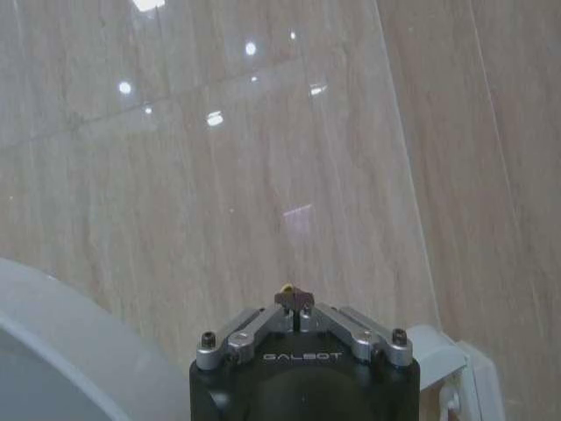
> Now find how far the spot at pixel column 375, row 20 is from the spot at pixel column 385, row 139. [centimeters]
20.1
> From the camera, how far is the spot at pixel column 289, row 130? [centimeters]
60.3
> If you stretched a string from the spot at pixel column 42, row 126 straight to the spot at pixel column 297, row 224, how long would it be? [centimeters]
58.4
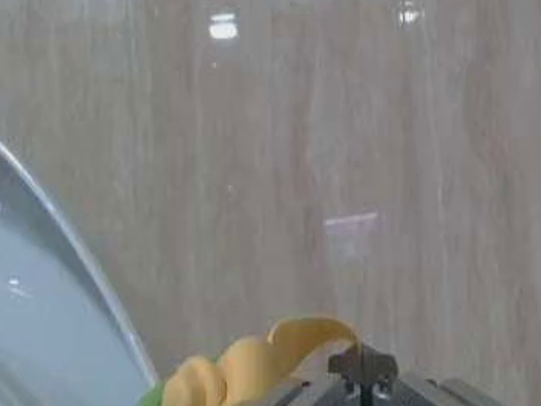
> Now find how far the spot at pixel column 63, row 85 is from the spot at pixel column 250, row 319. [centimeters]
27.1
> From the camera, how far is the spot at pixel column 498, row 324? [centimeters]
46.7
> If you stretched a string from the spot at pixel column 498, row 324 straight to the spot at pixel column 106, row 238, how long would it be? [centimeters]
40.3
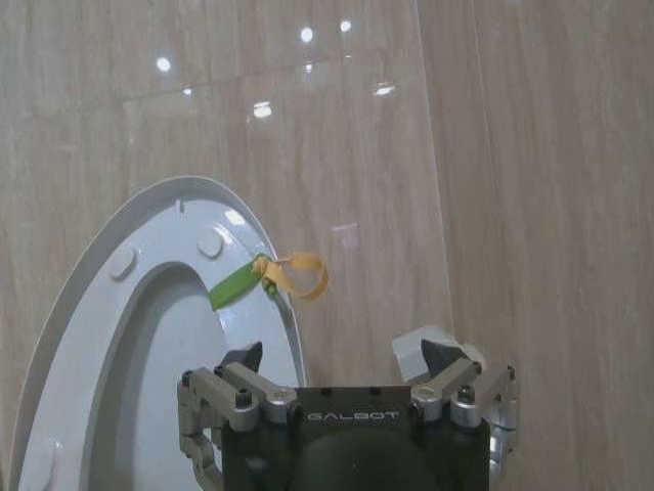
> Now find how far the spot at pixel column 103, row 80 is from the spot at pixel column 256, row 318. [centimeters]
65.8
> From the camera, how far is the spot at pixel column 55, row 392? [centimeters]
44.6
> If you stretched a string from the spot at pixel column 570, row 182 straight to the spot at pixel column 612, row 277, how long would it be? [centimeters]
9.0
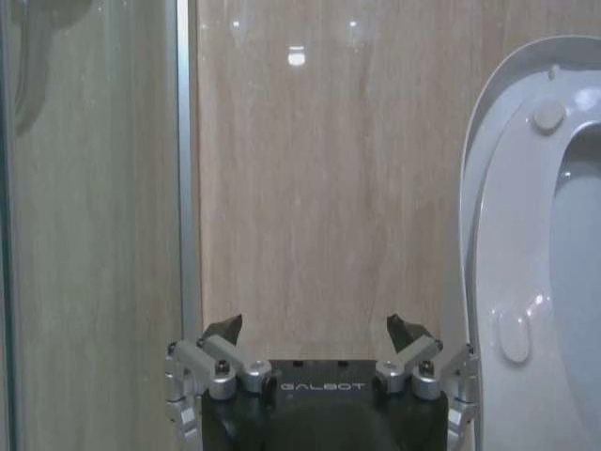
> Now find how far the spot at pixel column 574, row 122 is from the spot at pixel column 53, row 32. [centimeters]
92.4
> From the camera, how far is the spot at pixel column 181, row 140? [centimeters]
61.8
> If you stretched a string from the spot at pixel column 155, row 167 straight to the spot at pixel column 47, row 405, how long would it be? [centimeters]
43.3
